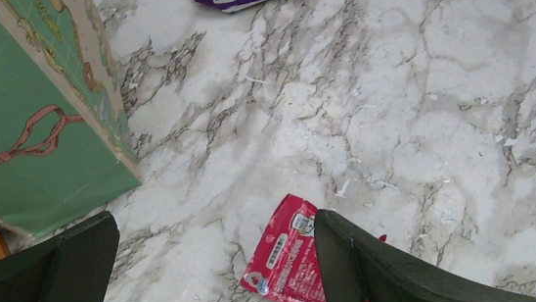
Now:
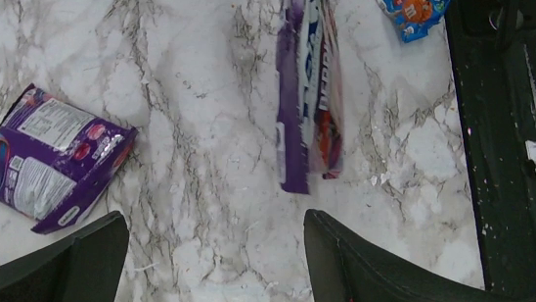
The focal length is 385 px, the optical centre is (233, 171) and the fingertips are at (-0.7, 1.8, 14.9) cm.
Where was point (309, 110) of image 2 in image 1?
out of view
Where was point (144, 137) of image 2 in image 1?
out of view
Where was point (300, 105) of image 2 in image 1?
out of view
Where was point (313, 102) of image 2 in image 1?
out of view
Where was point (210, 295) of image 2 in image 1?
[296, 135]
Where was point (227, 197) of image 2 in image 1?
[361, 72]
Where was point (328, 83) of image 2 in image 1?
out of view
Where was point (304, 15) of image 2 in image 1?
out of view
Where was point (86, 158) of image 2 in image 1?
out of view
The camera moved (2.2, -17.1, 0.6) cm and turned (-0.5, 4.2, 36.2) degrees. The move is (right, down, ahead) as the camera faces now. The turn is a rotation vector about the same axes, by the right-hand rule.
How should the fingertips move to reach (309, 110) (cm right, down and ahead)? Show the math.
Match in image 1: out of view, so can't triangulate
Estimated depth ≈ 19.6 cm
Right of the camera = (x - centre x) * depth / focal length = (309 - 233) * 19.6 / 385 = 3.9 cm
Down from the camera = (y - centre y) * depth / focal length = (110 - 171) * 19.6 / 385 = -3.1 cm
From the fingertips = (right, down, depth) - fingertips = (3.9, -3.1, 19.6) - (-0.7, 1.8, 14.9) = (4.6, -4.9, 4.7) cm
Between the fingers? no
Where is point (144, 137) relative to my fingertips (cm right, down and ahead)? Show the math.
Match in image 1: out of view, so can't triangulate
Estimated depth ≈ 39.5 cm
Right of the camera = (x - centre x) * depth / focal length = (144 - 233) * 39.5 / 385 = -9.1 cm
Down from the camera = (y - centre y) * depth / focal length = (137 - 171) * 39.5 / 385 = -3.5 cm
From the fingertips = (right, down, depth) - fingertips = (-9.1, -3.5, 39.5) - (-0.7, 1.8, 14.9) = (-8.4, -5.3, 24.6) cm
Between the fingers? no
